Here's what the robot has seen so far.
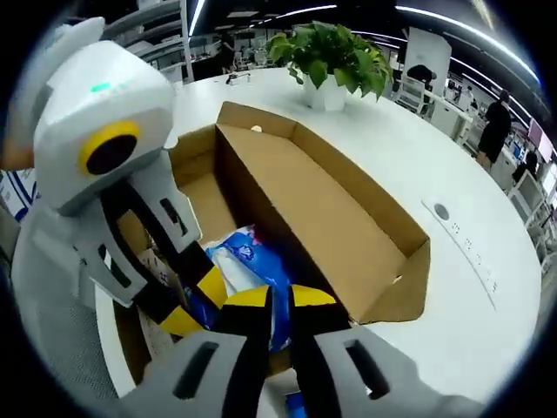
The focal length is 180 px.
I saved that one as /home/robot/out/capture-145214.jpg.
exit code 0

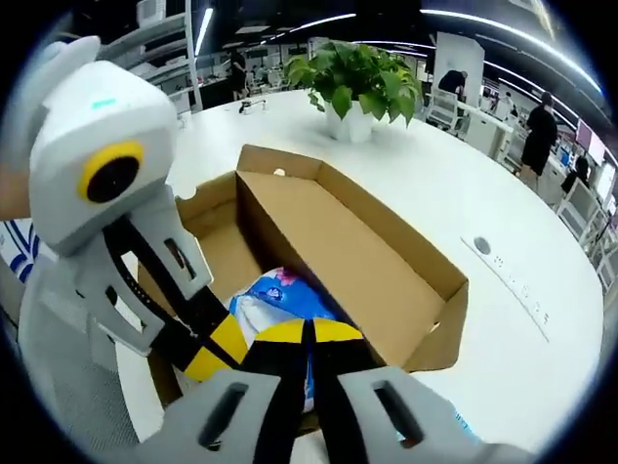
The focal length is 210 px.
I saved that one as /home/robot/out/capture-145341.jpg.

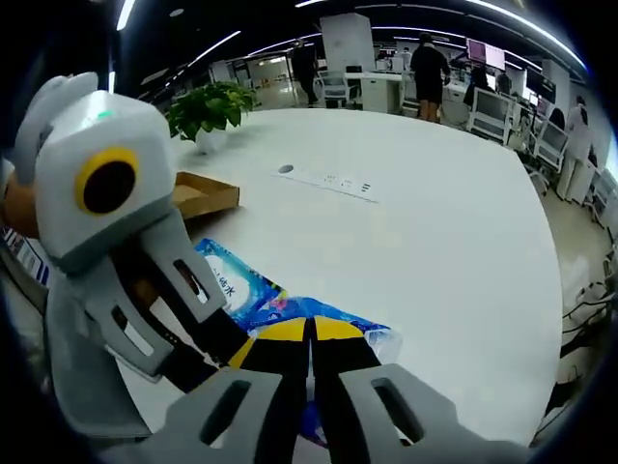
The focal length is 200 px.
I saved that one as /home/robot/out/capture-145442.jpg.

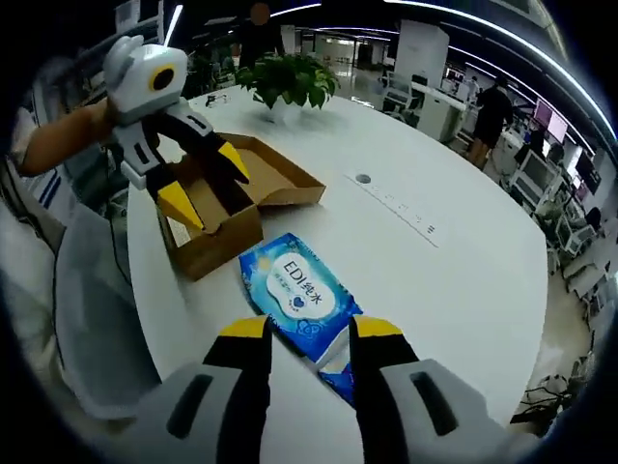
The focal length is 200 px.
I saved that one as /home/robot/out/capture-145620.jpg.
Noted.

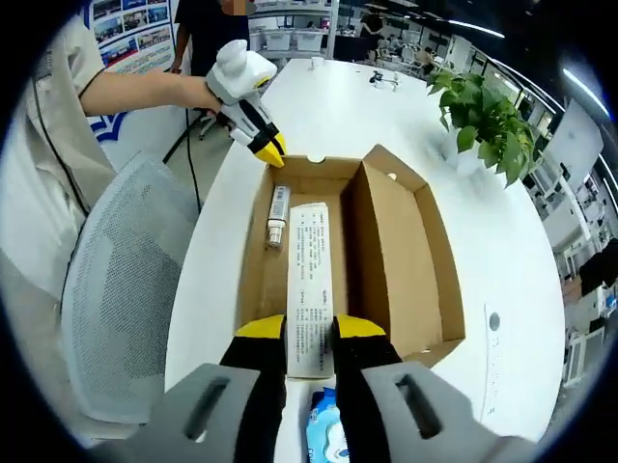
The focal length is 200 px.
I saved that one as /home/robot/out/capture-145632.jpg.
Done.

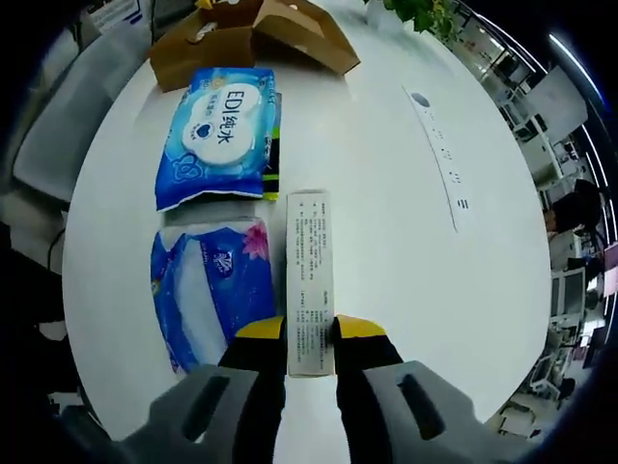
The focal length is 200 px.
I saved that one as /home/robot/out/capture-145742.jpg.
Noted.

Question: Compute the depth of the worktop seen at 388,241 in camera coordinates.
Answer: Around 197 millimeters

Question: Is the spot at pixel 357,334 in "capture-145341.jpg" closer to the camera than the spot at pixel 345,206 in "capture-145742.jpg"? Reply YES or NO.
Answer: YES

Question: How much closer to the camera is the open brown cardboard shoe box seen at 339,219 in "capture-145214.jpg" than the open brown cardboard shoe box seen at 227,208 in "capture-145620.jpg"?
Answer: 242 millimeters

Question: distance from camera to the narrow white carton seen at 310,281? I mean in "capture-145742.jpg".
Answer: Around 117 millimeters

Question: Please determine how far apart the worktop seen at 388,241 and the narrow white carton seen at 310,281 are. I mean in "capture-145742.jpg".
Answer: Around 113 millimeters

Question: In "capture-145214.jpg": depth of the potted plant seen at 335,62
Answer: Around 345 millimeters

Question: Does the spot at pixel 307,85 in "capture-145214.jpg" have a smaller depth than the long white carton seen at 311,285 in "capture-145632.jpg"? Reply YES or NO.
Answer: NO

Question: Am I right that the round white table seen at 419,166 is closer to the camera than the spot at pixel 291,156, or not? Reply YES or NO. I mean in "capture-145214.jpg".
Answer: NO

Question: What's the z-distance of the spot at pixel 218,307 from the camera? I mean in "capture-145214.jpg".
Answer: Around 110 millimeters

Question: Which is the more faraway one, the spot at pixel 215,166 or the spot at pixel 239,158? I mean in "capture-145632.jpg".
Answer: The spot at pixel 215,166

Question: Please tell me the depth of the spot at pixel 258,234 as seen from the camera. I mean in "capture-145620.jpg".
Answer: Around 354 millimeters

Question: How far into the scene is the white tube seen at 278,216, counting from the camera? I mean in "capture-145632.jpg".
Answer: Around 315 millimeters

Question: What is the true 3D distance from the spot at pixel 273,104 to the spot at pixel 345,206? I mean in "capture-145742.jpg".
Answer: Around 129 millimeters

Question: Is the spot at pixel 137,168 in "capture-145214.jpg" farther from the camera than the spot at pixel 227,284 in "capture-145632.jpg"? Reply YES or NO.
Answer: NO

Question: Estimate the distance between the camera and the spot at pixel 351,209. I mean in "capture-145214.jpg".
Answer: Around 212 millimeters

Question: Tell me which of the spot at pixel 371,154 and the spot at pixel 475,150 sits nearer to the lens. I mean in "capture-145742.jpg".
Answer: The spot at pixel 371,154

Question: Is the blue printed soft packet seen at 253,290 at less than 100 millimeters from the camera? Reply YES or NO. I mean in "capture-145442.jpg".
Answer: NO

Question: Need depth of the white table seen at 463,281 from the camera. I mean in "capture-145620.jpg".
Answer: Around 317 millimeters

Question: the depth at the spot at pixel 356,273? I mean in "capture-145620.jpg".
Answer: Around 333 millimeters

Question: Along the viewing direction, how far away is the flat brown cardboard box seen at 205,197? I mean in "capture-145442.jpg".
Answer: Around 321 millimeters

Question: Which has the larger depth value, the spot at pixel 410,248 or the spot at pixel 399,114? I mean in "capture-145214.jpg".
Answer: The spot at pixel 399,114

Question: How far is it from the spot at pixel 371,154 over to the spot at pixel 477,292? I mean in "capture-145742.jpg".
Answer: Around 241 millimeters

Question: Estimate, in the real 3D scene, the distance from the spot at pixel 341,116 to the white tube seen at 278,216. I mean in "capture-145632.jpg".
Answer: Around 435 millimeters

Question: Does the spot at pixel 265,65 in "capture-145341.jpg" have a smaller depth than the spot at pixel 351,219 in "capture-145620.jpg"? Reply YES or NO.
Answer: NO

